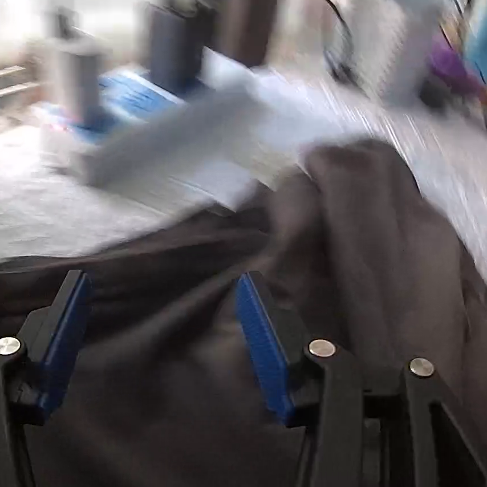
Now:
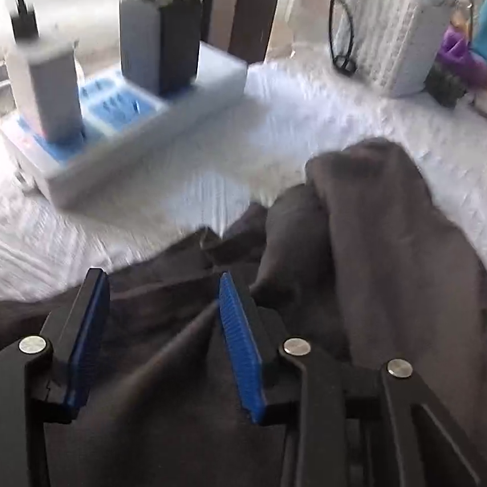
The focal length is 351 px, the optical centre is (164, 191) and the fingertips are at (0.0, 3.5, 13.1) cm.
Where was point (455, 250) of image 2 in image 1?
[442, 240]
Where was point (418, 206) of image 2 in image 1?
[407, 198]
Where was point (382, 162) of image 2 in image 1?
[375, 158]
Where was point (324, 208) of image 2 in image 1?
[322, 196]
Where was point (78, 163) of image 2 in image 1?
[106, 145]
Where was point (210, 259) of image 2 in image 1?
[218, 228]
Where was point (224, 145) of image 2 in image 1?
[233, 137]
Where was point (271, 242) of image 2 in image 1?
[274, 221]
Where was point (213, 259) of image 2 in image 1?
[221, 228]
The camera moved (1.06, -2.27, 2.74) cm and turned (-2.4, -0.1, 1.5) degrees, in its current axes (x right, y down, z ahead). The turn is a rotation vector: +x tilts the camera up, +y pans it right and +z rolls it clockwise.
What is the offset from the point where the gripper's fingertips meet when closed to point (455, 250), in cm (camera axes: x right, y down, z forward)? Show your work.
In image 1: (442, 240)
Lens distortion: too large to triangulate
Depth by eye ≈ 15.6 cm
Right of the camera ≈ 17.6 cm
Down from the camera ≈ 3.6 cm
From the fingertips = (right, down, depth) − fingertips = (17.6, 3.6, 15.6) − (0.0, 3.5, 13.1) = (17.6, 0.1, 2.5) cm
Between the fingers? no
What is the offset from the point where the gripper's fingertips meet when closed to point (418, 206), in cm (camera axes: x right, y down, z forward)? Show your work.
In image 1: (407, 198)
Lens distortion: too large to triangulate
Depth by eye ≈ 17.9 cm
Right of the camera ≈ 16.0 cm
Down from the camera ≈ 1.0 cm
From the fingertips = (right, down, depth) − fingertips = (16.0, 1.0, 17.9) − (0.0, 3.5, 13.1) = (16.0, -2.5, 4.8) cm
Between the fingers? no
